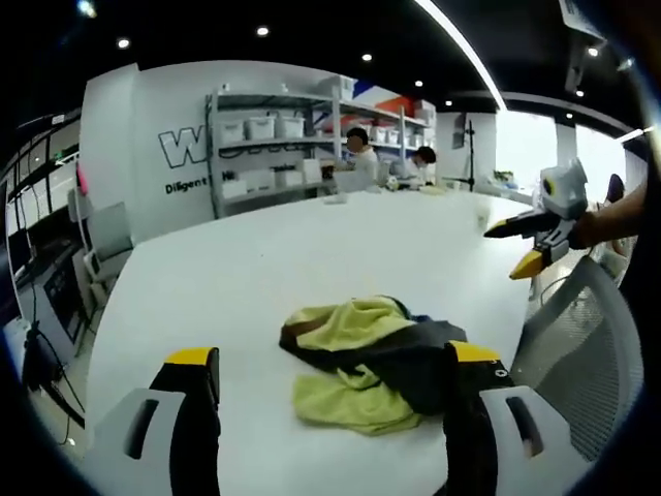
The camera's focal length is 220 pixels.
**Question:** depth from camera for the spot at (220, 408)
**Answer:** It's roughly 18cm from the lens.

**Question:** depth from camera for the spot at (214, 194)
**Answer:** It's roughly 236cm from the lens.

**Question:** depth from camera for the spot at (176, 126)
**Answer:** It's roughly 177cm from the lens.

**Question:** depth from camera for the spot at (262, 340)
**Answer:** It's roughly 29cm from the lens.

